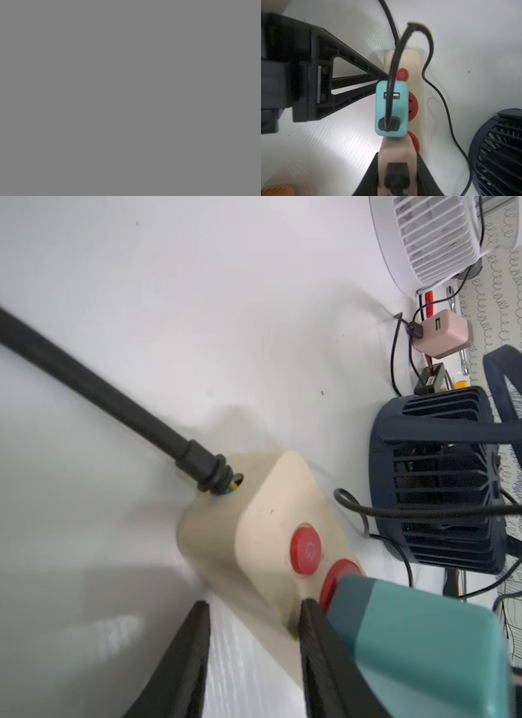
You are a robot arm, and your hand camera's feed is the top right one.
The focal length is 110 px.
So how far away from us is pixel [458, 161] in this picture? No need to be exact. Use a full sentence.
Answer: From the viewpoint of this photo, pixel [458, 161] is 6 in away.
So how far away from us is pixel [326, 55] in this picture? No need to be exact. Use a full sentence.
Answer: From the viewpoint of this photo, pixel [326, 55] is 4 in away.
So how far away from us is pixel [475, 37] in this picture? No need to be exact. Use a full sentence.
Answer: From the viewpoint of this photo, pixel [475, 37] is 6 in away.
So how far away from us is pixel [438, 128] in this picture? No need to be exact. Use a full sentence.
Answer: From the viewpoint of this photo, pixel [438, 128] is 6 in away.
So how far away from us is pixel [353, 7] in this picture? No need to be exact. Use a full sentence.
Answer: From the viewpoint of this photo, pixel [353, 7] is 7 in away.
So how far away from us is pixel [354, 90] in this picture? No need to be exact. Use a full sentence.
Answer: From the viewpoint of this photo, pixel [354, 90] is 5 in away.
